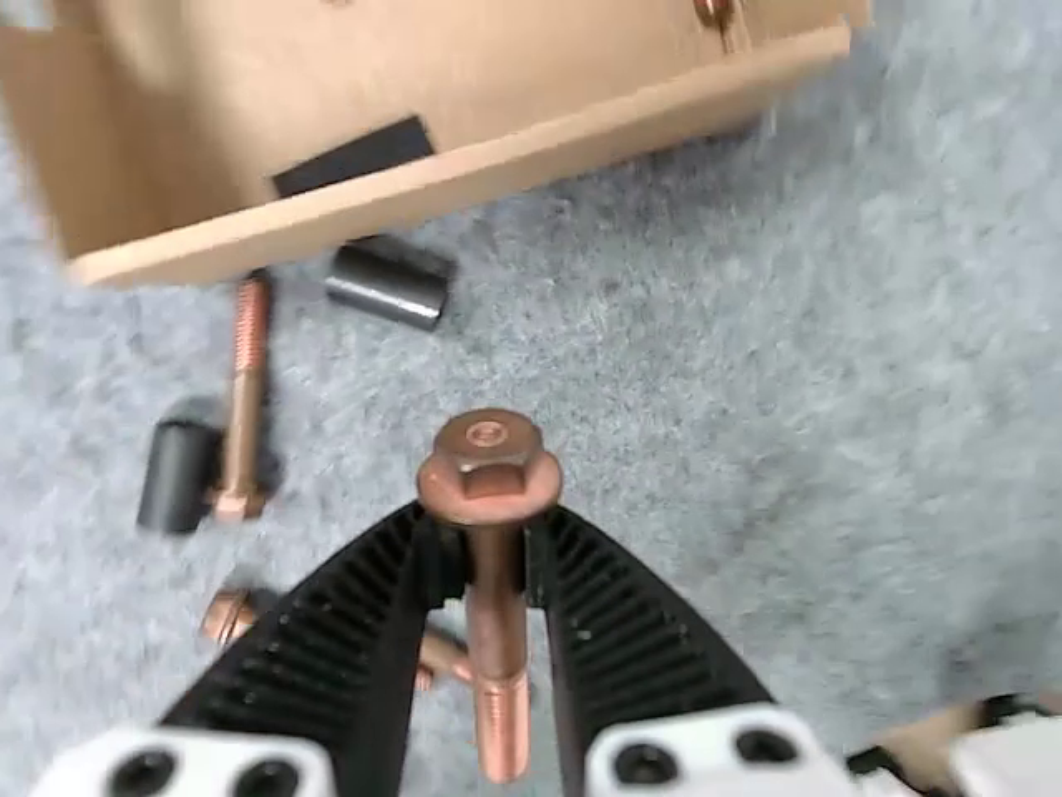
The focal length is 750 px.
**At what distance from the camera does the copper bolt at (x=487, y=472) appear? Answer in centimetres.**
Approximately 11.4 cm.

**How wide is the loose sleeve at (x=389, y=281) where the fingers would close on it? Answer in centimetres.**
Around 3.6 cm across.

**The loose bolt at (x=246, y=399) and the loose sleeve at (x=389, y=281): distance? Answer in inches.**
Around 2.3 in, point to point.

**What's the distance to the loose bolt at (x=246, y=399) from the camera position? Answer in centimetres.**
Somewhere near 23.3 cm.

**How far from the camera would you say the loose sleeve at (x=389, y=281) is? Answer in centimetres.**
The depth is 22.5 cm.

